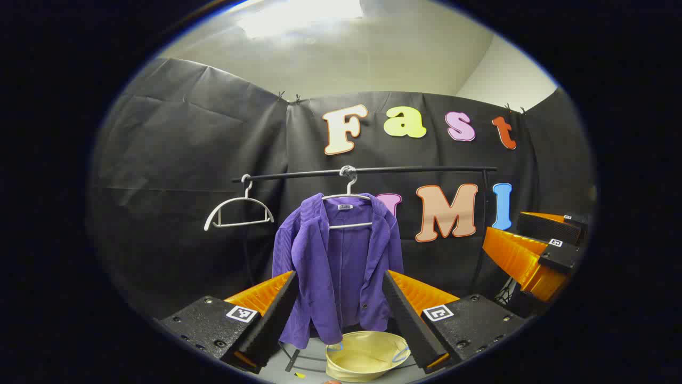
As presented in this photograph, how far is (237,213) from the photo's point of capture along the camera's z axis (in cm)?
60.3

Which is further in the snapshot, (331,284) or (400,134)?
(400,134)

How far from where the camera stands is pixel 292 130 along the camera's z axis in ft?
3.11

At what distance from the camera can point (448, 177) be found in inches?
26.65

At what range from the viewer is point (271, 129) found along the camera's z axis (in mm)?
834

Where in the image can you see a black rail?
(373, 170)

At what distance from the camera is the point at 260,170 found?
755 millimetres

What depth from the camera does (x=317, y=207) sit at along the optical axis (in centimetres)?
38.9

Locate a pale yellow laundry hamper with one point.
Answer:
(365,355)

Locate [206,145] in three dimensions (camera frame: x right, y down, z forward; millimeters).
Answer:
(-514, -216, 479)

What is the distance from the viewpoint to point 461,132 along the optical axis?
70.0 centimetres

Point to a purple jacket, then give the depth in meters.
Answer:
(335, 261), 0.490 meters

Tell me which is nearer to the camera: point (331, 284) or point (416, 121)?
point (331, 284)

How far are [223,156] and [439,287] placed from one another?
1.21 metres

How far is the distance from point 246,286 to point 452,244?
0.96 meters

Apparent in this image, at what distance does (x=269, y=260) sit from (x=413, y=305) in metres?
0.84

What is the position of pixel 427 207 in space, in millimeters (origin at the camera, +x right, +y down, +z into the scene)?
(380, 64, 683)

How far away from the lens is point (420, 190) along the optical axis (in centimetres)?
69.9

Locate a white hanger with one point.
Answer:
[350,226]

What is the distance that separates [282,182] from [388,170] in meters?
0.63
